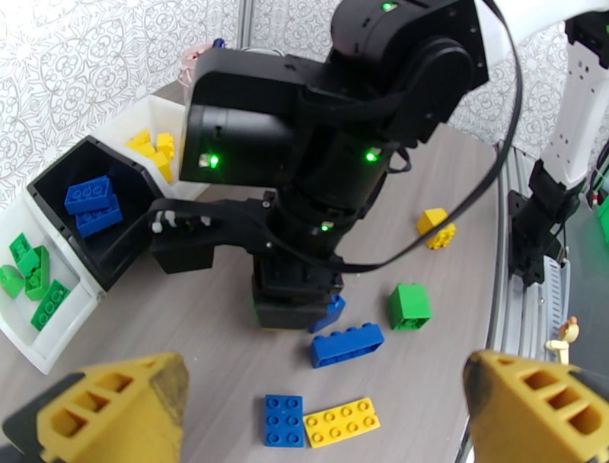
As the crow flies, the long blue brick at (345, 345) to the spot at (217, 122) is 21.1 centimeters.
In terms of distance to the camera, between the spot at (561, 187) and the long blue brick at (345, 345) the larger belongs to the spot at (561, 187).
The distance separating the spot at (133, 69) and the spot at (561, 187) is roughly 77.0 centimeters.
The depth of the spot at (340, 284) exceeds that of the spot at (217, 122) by 9.7 centimeters.
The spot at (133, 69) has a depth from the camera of 50.3 centimeters.
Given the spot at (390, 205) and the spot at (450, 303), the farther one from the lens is the spot at (390, 205).
